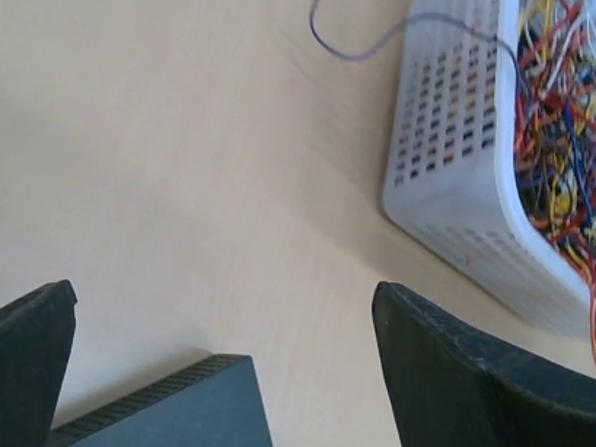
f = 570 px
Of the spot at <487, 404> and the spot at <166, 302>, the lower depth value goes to the spot at <487, 404>.
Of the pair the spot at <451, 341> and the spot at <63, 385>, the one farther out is the spot at <63, 385>.
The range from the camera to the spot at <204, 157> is 28.5 cm.
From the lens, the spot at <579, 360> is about 62.9 cm away.
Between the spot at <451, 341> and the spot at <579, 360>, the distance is 60.5 cm.
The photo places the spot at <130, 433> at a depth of 20.7 cm.
